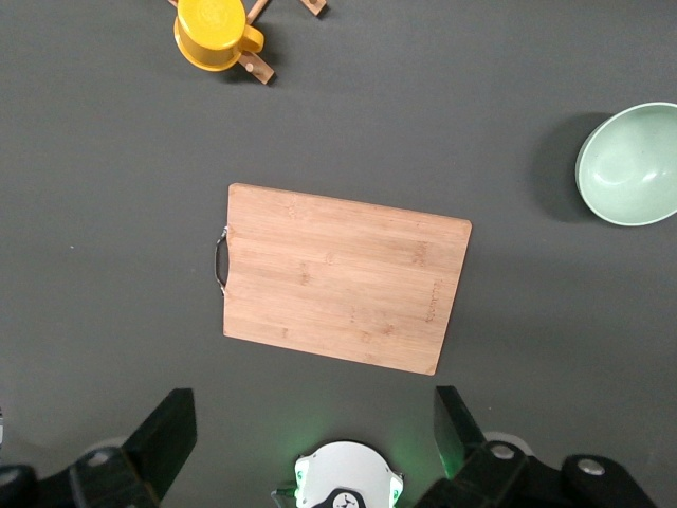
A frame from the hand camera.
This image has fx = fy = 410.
How much distance lies between point [381, 415] and the board seen at [343, 276], point to point (cm)?
24.7
How much distance lies between point [139, 380] and point [58, 454], point to point (cm)?
26.8
How much distance lies between point [422, 34] and point [554, 466], point to point (cm)?
66.2
How much distance lies between point [614, 98] and point [381, 396], point to point (cm)?
51.0
